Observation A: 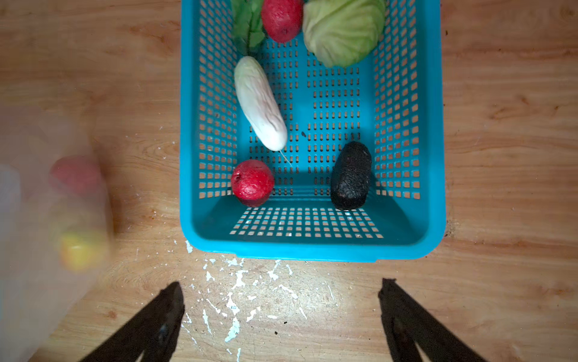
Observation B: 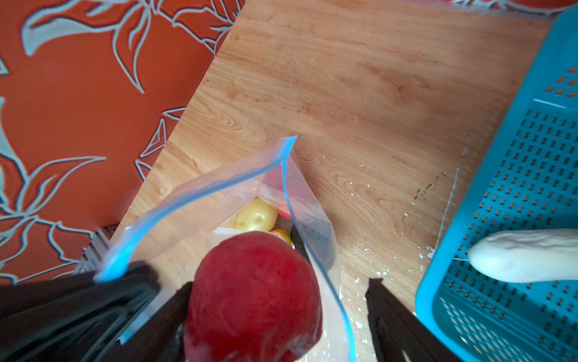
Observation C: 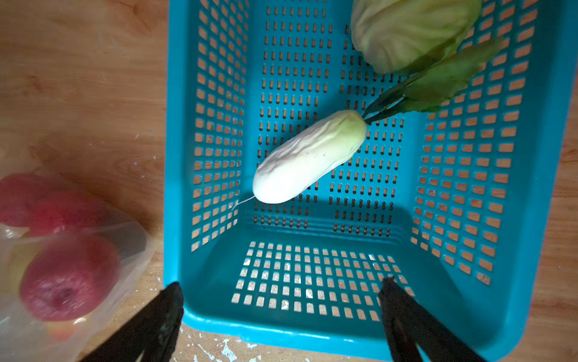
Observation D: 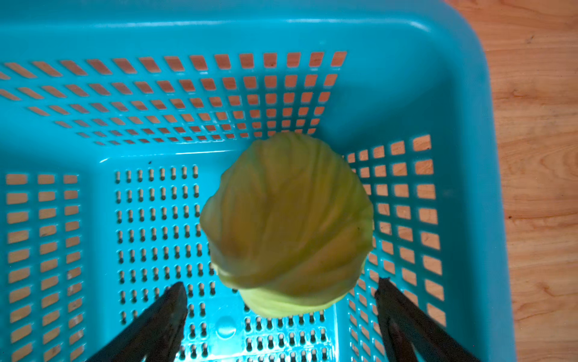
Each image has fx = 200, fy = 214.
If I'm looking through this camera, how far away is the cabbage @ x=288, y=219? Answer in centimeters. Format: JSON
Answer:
{"estimate_cm": 9}
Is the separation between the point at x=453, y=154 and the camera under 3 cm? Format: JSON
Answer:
{"estimate": false}
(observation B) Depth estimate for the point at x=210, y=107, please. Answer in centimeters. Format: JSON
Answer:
{"estimate_cm": 48}
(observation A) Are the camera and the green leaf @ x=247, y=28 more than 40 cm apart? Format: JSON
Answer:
{"estimate": false}
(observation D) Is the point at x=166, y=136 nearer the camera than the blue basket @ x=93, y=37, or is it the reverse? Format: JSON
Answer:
{"estimate": "blue basket @ x=93, y=37"}
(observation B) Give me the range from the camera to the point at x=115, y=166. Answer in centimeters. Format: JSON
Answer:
{"estimate_cm": 48}
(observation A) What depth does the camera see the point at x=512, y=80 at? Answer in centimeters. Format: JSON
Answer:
{"estimate_cm": 28}
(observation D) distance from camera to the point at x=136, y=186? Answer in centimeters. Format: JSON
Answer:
{"estimate_cm": 17}
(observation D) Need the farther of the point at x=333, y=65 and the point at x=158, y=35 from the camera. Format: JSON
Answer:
{"estimate": "point at x=333, y=65"}
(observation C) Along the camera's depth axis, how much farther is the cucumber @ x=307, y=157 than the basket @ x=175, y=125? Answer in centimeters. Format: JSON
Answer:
{"estimate_cm": 5}
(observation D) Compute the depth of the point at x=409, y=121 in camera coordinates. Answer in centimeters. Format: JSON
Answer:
{"estimate_cm": 10}
